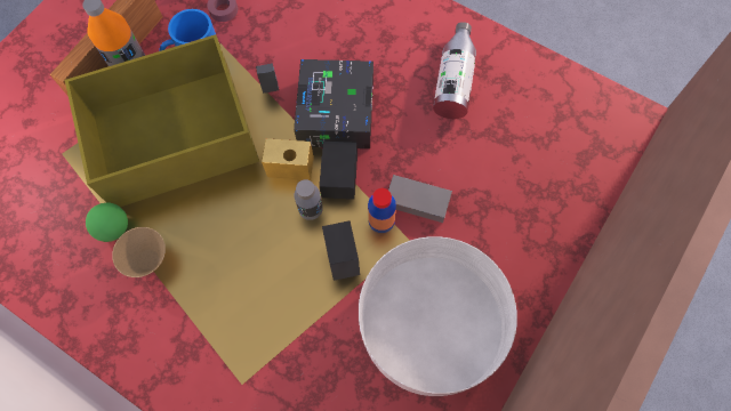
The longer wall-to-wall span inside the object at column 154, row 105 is 259 mm.
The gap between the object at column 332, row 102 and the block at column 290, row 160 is 19 mm.
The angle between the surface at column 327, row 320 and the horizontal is 1 degree.
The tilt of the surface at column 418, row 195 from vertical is 90 degrees.
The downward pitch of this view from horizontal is 68 degrees.
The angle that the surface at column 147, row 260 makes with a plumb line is 89 degrees.
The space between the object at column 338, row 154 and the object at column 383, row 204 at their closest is 39 mm.
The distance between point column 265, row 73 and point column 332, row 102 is 138 mm.
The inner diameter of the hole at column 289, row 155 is 23 mm.
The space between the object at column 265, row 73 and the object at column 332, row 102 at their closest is 46 mm.
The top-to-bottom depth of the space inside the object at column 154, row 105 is 105 mm.
